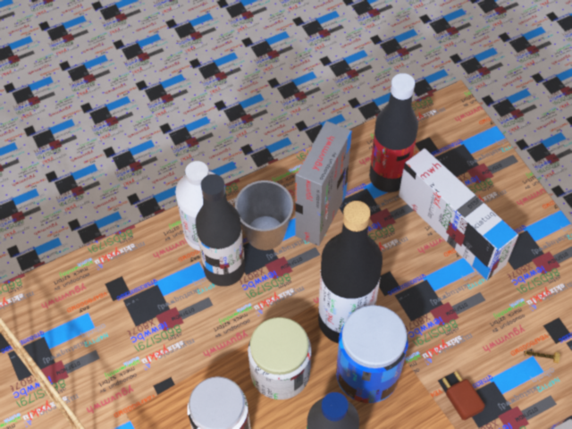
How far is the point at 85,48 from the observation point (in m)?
2.71

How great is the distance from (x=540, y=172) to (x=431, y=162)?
46.72 inches

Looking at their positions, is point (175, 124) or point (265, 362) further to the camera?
point (175, 124)

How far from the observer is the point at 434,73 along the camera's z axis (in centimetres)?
265.5

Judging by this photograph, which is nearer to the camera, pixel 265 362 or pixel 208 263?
pixel 265 362

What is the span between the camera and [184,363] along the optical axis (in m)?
1.34

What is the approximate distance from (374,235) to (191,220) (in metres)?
0.28

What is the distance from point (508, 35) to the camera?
2.72 metres

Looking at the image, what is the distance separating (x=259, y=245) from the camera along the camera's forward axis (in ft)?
4.64

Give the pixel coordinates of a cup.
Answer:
[264, 213]

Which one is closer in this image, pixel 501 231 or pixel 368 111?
pixel 501 231

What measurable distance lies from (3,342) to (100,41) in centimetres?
151.4

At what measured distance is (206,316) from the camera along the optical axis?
1379mm

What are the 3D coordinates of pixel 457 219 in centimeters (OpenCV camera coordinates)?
(23.8, 0.7, 136.6)

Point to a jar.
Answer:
(280,358)

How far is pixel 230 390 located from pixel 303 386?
0.15 m

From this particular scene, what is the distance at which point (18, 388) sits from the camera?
4.363 feet

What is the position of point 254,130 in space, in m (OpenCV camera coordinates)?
(-0.083, -0.219, 2.568)

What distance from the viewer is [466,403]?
1292 mm
